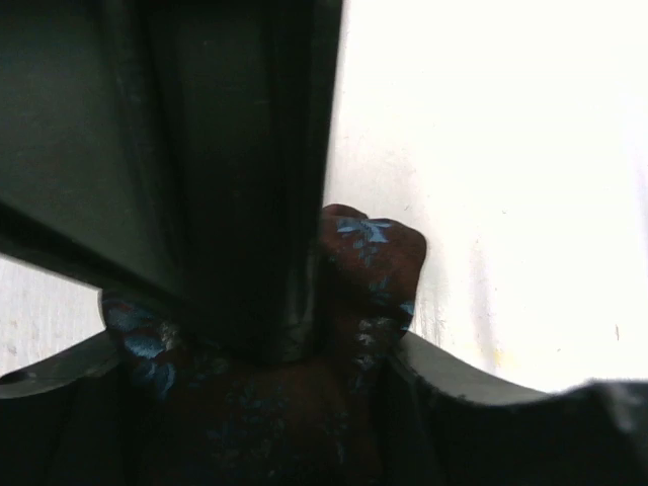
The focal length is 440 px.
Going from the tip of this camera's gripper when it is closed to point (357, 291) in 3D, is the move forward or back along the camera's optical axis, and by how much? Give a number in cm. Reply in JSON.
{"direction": "back", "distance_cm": 5.5}

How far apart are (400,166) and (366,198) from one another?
0.73 inches

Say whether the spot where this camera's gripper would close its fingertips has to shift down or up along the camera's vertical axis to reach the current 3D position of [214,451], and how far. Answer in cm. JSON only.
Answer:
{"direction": "down", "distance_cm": 2.4}

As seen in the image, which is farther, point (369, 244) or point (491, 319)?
point (491, 319)

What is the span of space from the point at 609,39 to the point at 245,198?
19.2cm

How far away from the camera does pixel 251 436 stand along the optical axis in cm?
8.7

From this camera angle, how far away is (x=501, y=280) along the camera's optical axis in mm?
165

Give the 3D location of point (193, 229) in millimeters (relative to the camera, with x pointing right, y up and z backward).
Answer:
(-20, 2, -67)

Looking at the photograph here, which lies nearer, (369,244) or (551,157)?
(369,244)

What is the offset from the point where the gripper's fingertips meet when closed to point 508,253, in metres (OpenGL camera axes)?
(0.086, 0.015, -0.019)

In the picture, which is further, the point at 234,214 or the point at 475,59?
the point at 475,59

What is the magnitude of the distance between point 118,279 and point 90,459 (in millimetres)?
31

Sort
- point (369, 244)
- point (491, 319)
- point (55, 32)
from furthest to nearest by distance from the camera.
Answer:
1. point (491, 319)
2. point (369, 244)
3. point (55, 32)

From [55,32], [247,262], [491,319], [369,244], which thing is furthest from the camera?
[491,319]

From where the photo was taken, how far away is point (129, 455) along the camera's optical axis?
8.6 centimetres

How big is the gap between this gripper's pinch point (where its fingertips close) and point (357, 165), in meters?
0.060

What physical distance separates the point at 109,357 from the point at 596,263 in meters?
0.169

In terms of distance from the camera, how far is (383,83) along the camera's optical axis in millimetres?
174

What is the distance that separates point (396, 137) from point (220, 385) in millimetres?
118

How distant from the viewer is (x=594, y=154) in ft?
0.588

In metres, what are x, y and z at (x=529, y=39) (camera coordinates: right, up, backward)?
(0.082, 0.082, -0.185)

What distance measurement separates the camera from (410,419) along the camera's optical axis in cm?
7.4

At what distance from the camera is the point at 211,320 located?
0.259 feet

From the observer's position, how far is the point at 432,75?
0.177 meters

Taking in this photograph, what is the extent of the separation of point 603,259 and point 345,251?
0.126 meters

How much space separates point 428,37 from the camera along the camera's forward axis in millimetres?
180

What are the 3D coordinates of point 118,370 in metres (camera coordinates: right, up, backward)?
(-0.040, -0.025, -0.081)
